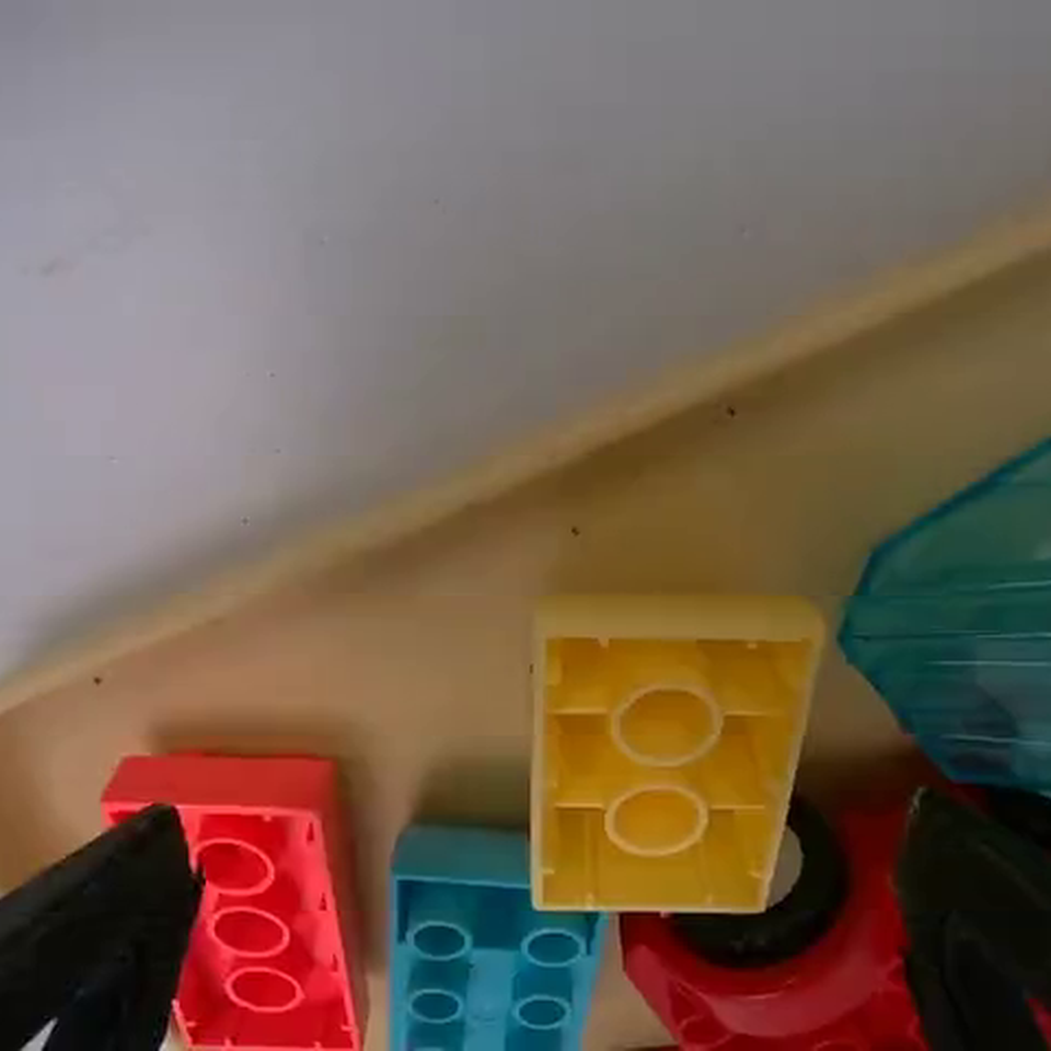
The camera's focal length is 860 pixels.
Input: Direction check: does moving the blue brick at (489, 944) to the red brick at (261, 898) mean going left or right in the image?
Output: Left
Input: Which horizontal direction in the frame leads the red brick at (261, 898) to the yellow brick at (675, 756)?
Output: Right
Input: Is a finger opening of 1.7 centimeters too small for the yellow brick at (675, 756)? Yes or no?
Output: Yes
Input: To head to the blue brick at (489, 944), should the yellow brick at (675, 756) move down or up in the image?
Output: Down
